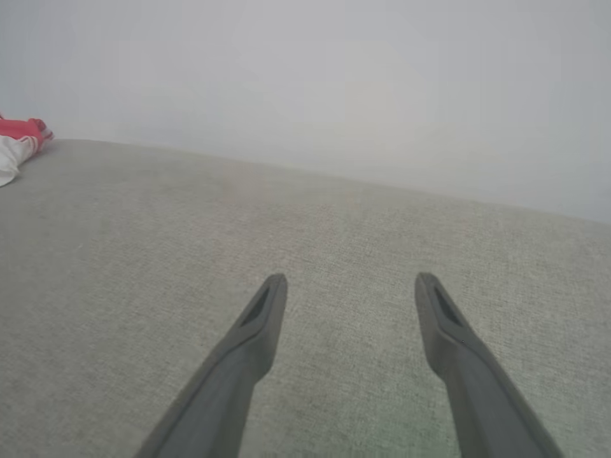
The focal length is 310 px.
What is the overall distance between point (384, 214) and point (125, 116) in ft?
1.915

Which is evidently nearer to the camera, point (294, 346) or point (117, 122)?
point (294, 346)

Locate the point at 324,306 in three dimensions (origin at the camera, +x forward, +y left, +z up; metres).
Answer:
(0.195, -0.012, -0.048)

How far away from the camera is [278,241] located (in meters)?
0.249

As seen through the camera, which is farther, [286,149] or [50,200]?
[286,149]

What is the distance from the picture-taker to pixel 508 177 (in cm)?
40.8

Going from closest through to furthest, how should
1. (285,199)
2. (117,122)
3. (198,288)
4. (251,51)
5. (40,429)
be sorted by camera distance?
(40,429)
(198,288)
(285,199)
(251,51)
(117,122)

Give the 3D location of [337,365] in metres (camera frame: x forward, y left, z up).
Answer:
(0.166, -0.017, -0.072)

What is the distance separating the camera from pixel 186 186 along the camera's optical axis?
33.4 centimetres

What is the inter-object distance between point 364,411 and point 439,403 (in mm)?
36

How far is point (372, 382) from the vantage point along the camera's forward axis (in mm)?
156

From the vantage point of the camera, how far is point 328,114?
18.26 inches

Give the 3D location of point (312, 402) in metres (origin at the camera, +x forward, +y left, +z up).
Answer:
(0.153, -0.003, -0.084)

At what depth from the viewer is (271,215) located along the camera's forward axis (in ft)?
0.907

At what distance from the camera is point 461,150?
0.414 m

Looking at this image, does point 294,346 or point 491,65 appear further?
point 491,65

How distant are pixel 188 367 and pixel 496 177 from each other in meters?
0.434

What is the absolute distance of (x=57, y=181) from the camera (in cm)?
37.2

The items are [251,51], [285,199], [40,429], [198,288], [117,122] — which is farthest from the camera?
[117,122]

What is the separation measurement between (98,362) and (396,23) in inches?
16.73

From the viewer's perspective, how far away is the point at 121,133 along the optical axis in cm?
66.4

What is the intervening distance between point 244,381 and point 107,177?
1.188 feet

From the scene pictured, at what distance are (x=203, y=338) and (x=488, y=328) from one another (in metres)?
0.163
